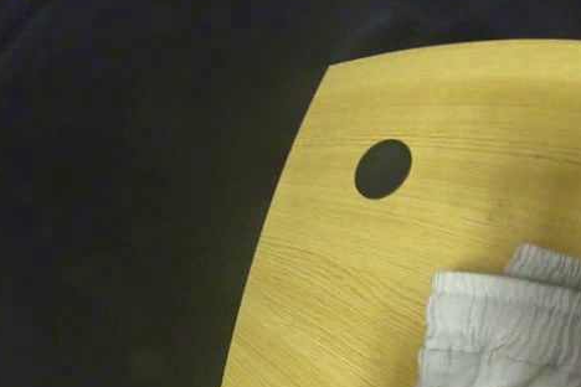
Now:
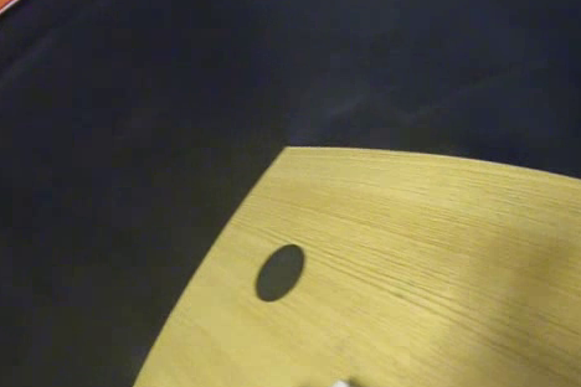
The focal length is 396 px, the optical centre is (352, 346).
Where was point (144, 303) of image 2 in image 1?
[224, 243]
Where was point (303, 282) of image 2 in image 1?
[418, 169]
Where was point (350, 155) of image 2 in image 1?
[408, 55]
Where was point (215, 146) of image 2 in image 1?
[256, 74]
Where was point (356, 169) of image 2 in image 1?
[423, 63]
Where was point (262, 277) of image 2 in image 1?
[362, 178]
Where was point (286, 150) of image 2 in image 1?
[331, 68]
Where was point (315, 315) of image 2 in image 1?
[449, 195]
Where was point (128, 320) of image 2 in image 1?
[211, 265]
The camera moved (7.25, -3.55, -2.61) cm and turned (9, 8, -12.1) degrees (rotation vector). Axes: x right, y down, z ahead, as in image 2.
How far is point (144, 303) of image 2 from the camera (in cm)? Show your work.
Match in image 1: (224, 243)
Lens distortion: too large to triangulate
Estimated depth ~ 40.3 cm
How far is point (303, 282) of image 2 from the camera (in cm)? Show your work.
Match in image 1: (418, 169)
Lens distortion: too large to triangulate
Estimated depth ~ 30.8 cm
